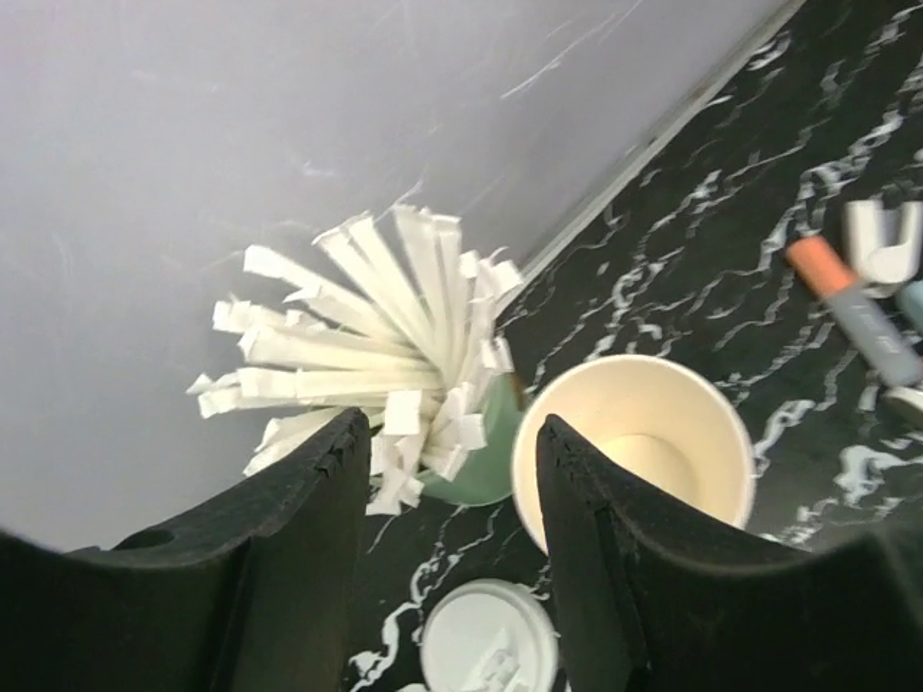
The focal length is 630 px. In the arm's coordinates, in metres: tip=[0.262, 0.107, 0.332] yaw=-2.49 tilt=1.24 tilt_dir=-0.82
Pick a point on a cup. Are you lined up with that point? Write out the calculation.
Cup: pixel (639, 404)
Where the gripper would land if lowered vertically: (523, 486)
Error right in the picture ≈ 0.048 m
Error up in the picture ≈ 0.043 m
Picture right, in the arm's axes = (cos(yaw), sin(yaw)) = (cos(-2.49), sin(-2.49)) = (-0.795, -0.606)
Picture up, in the arm's axes = (-sin(yaw), cos(yaw)) = (0.606, -0.795)
Move = error right · picture right + error up · picture up = 0.048 · (-0.795, -0.606) + 0.043 · (0.606, -0.795) = (-0.012, -0.063) m
Target = tip + move = (0.262, 0.107) + (-0.012, -0.063) = (0.250, 0.044) m
Distance to move = √((-0.012)² + (-0.063)²) = 0.064 m
Lined up (within 0.02 m)? 0.064 ≥ 0.02, so no
